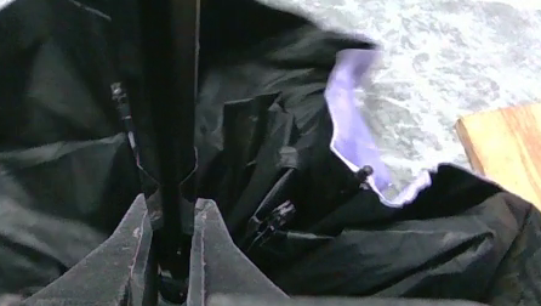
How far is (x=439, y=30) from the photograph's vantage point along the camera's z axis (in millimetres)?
482

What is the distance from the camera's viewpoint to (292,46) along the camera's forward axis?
318 millimetres

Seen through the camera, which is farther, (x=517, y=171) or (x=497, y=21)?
(x=497, y=21)

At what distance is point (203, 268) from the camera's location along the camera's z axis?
93 mm

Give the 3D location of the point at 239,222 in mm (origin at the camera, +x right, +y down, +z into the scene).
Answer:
(-15, 33, 249)

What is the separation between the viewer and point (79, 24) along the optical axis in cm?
28.4

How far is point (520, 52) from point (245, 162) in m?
0.320

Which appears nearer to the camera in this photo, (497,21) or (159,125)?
(159,125)

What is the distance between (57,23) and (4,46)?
0.105ft

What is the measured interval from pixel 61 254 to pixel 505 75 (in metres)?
0.381

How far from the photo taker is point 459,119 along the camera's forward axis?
0.431 meters

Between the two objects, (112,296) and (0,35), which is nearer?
(112,296)

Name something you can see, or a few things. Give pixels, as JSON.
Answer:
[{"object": "thin black shaft", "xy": [155, 37]}]

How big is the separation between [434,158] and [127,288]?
36.9cm

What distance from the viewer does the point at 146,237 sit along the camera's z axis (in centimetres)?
11.0

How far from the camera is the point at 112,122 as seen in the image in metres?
0.302

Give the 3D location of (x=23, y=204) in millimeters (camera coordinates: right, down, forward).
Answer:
(-124, 26, 251)

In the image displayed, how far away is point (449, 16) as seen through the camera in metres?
0.491
